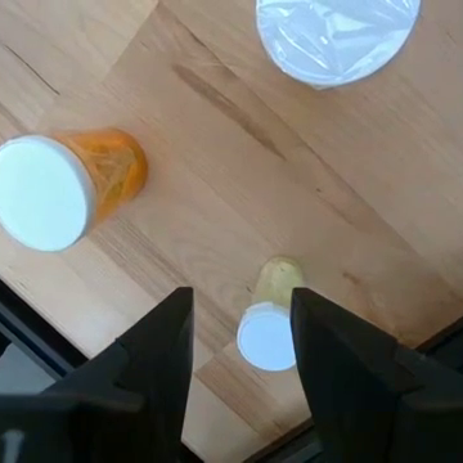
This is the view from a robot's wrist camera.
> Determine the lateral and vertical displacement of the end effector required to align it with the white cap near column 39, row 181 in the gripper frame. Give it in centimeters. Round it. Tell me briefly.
It's 7 centimeters to the left and 2 centimeters up.
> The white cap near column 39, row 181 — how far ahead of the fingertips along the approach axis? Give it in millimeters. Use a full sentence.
The forward offset of the white cap near column 39, row 181 from the gripper's fingertips along the approach axis is 51 millimeters.
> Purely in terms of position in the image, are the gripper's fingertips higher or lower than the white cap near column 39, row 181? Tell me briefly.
The gripper's fingertips are lower in the image.
